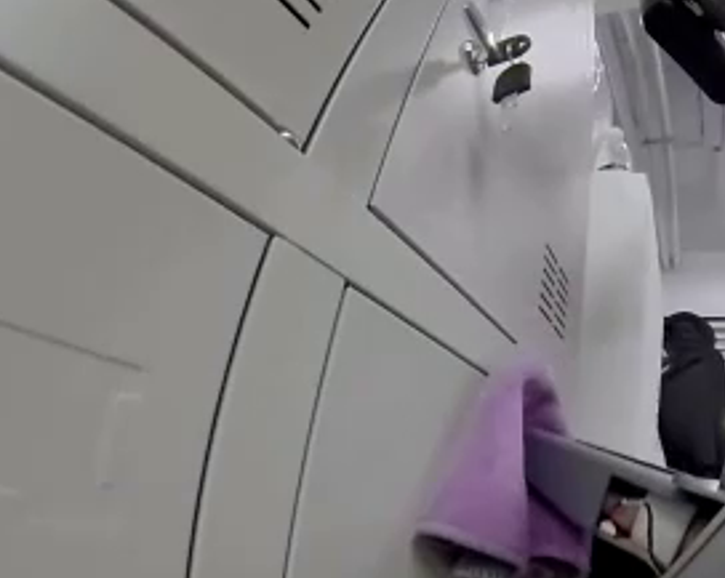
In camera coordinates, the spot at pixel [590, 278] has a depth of 40.4 cm.
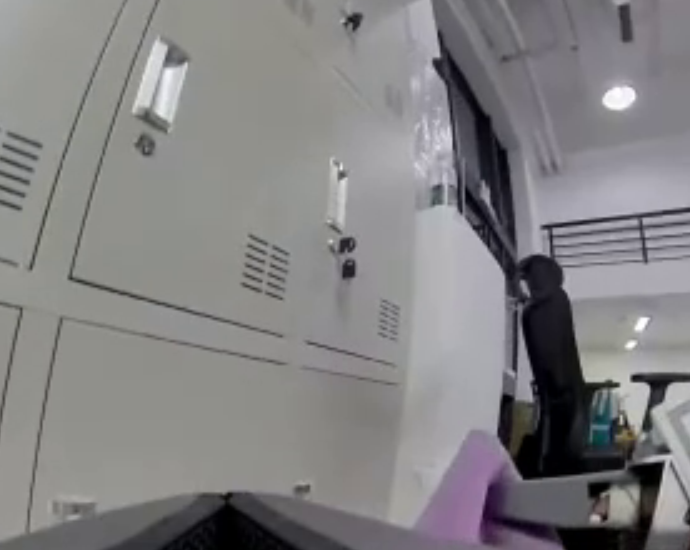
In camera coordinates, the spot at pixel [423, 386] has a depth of 70.1 cm.
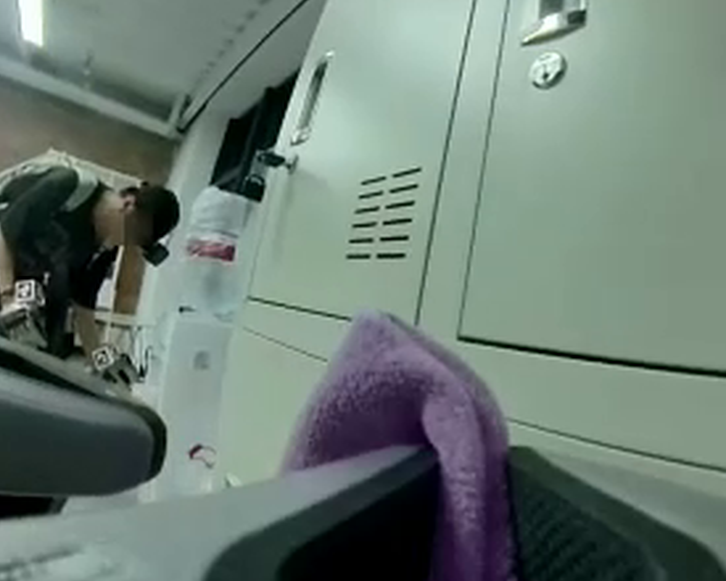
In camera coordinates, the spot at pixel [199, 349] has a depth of 146.6 cm.
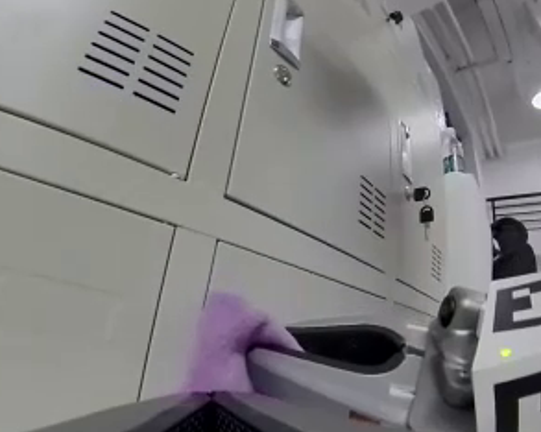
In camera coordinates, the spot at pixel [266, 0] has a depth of 27.1 cm.
